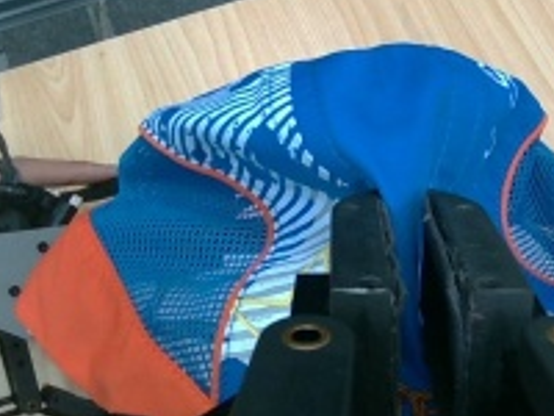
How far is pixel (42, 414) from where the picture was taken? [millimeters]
337 millimeters
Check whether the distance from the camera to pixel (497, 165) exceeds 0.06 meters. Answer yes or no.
yes
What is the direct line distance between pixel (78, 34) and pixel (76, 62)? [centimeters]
85.6 centimeters
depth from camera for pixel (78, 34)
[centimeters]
125.2 centimeters
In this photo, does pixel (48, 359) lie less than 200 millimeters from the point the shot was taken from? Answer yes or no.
no
